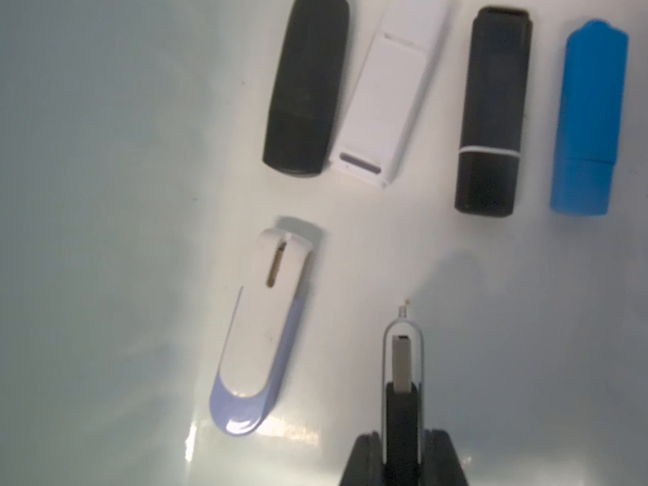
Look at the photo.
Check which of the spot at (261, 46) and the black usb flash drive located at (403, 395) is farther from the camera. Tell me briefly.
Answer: the spot at (261, 46)
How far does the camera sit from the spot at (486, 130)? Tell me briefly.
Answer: Around 103 mm.
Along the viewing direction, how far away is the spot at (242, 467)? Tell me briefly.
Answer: Approximately 122 mm.
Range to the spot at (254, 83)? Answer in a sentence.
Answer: Its depth is about 122 mm.
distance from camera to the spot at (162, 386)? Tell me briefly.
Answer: 109 mm from the camera.
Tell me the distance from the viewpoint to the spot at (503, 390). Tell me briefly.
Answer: Roughly 108 mm.
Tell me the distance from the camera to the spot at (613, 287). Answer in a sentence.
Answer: That's 101 mm.
